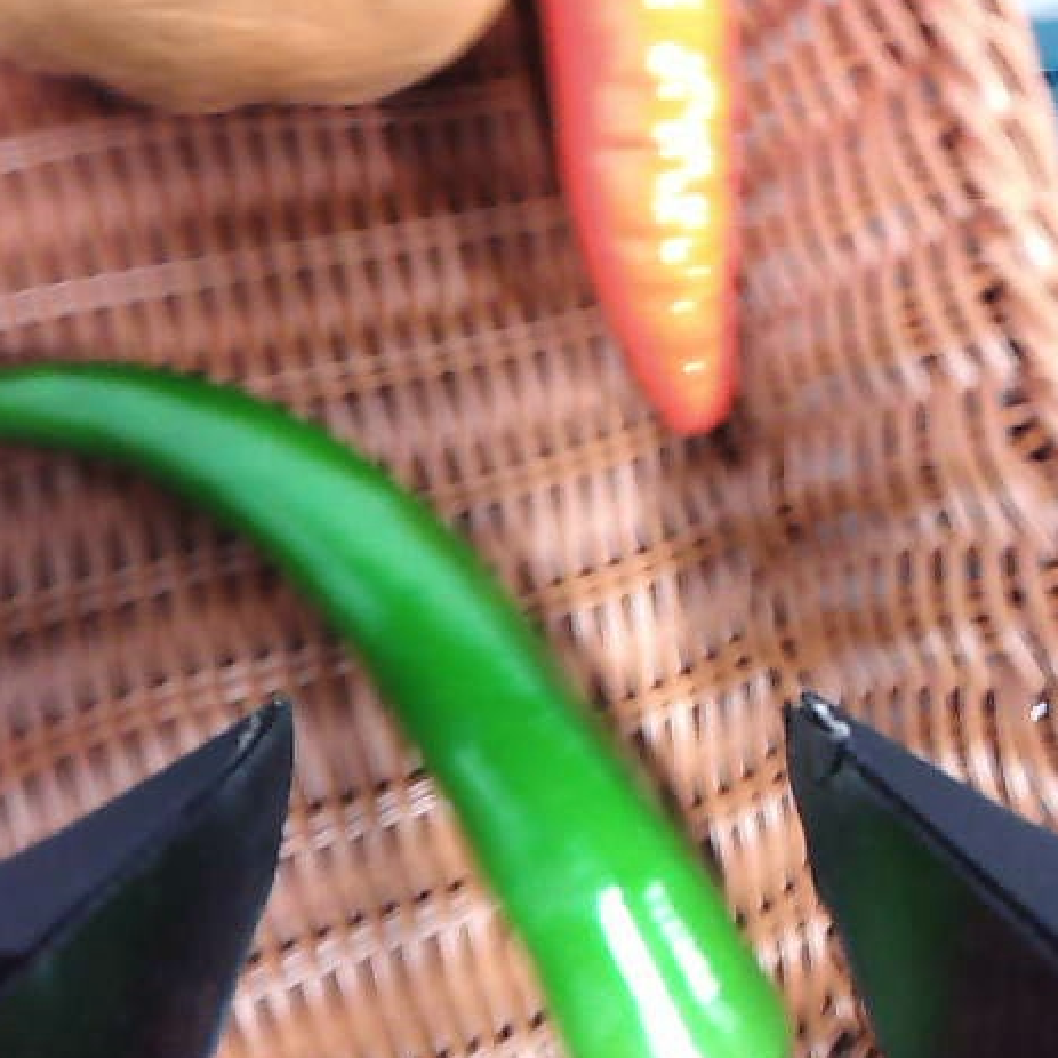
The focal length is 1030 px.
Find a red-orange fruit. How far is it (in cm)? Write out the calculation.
Position in the image: (654, 179)
Edges: (569, 205), (740, 197)
Apparent span = √((740 − 569)² + (205 − 197)²) = 171 px
True span ≈ 2.7 cm
Distance = focal length × true span / apparent span = 1030 × 2.7 / 171 = 16.3 cm
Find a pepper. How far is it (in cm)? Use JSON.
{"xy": [462, 661], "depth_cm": 14.4}
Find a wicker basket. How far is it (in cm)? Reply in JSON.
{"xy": [874, 497], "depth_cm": 16.6}
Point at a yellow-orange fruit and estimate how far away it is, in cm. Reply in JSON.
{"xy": [209, 30], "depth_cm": 13.9}
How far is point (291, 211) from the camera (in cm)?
17.6
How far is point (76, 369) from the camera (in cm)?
15.2
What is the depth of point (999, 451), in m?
0.149
